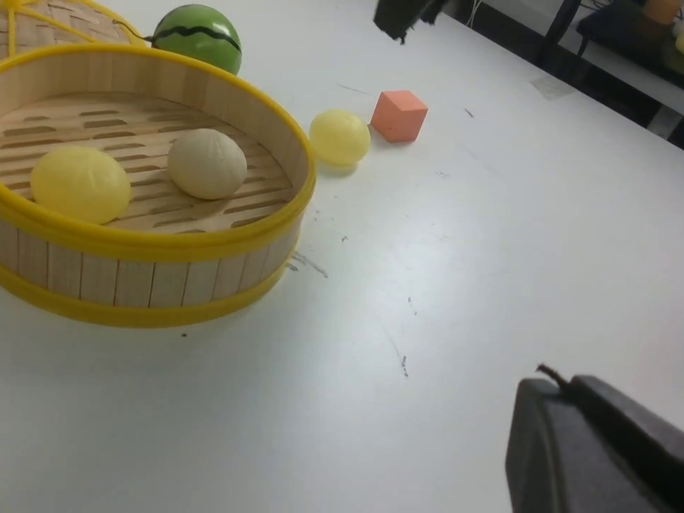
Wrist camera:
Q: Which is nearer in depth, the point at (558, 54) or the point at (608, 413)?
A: point at (608, 413)
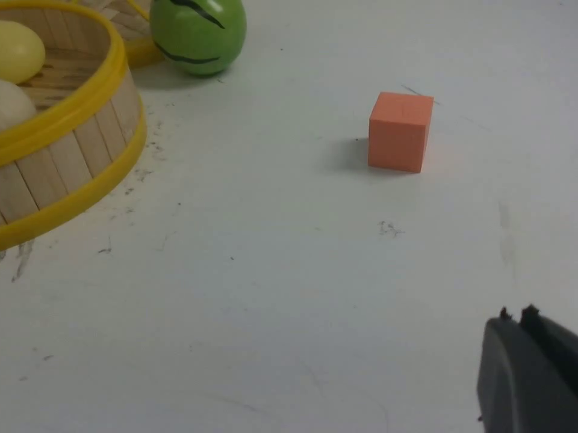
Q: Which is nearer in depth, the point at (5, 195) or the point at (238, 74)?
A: point at (5, 195)
